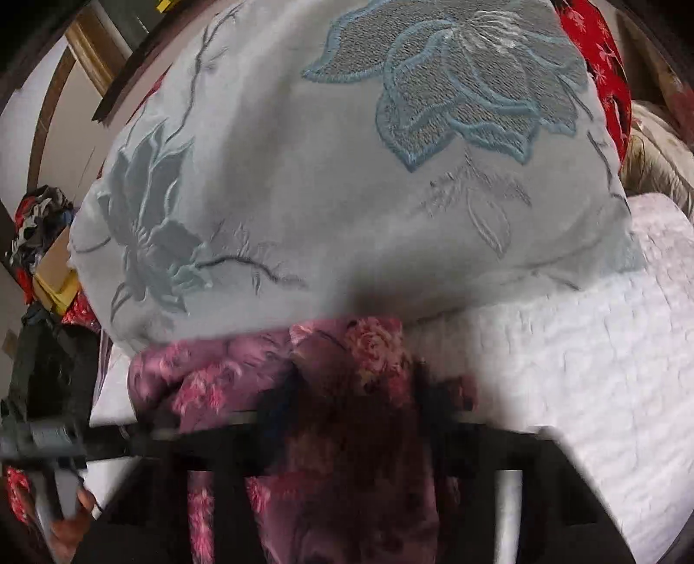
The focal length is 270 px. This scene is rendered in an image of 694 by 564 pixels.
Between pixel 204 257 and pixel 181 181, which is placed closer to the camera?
pixel 181 181

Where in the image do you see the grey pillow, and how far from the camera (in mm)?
[347, 174], 119 mm

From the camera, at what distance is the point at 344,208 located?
0.425ft

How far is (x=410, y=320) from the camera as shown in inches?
6.75

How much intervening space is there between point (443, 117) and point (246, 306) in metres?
0.168

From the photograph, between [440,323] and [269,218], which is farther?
[440,323]

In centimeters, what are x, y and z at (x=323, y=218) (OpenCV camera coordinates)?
(-1.4, -4.0, 13.4)

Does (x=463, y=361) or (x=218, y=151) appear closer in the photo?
(x=218, y=151)

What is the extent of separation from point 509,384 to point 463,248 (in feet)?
0.263

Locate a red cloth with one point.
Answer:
(607, 65)

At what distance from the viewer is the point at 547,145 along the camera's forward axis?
90 mm

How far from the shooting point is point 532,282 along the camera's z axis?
0.467 feet

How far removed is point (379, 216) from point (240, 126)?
0.291 feet

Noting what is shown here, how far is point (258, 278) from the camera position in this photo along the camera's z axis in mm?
165

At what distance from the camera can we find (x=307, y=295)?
0.165m

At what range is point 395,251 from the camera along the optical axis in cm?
13.9

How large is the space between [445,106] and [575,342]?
5.72 inches

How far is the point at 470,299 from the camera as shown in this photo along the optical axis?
156 mm

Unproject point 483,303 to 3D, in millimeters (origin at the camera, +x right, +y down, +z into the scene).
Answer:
(85, 5, 157)

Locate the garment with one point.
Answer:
(347, 369)
